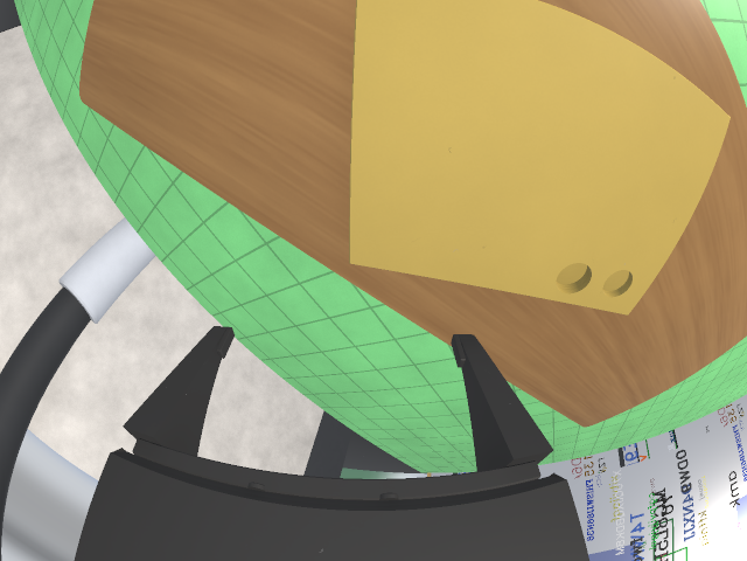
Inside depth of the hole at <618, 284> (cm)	0.4
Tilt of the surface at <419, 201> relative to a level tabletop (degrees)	0
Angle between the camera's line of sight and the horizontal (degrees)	46
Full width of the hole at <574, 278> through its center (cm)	1.8
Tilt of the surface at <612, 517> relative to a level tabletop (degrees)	90
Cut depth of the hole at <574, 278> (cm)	0.6
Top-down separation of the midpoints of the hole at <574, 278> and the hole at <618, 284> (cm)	2.6
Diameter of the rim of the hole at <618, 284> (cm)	1.7
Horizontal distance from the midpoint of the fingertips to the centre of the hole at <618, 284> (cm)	12.6
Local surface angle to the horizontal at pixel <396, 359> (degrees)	0
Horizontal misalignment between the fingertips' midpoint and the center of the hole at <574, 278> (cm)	10.1
